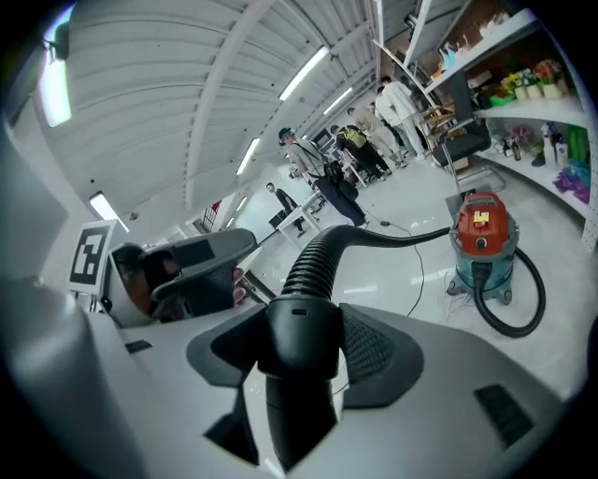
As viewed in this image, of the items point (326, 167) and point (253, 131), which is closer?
point (326, 167)

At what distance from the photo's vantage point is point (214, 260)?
11.1 cm

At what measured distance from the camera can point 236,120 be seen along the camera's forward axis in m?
2.27

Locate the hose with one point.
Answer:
[327, 253]

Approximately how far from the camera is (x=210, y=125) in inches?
75.61

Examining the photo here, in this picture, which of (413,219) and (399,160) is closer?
(413,219)

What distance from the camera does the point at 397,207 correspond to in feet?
5.49

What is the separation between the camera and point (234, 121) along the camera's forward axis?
2248 millimetres

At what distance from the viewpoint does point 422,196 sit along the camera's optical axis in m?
1.39

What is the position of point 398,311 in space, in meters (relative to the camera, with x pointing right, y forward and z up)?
(0.617, 0.723, -0.478)

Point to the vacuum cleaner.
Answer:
(481,239)

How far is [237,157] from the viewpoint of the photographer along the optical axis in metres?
3.63

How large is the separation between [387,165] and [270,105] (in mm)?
3016

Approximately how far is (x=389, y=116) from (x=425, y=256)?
2.99m

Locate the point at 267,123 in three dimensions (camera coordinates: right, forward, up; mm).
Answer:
(-879, 3147, 2974)

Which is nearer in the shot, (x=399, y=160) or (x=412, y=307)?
(x=412, y=307)

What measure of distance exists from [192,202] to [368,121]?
4.92m

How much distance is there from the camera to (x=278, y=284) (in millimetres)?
2424

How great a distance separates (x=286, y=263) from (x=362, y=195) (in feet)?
7.85
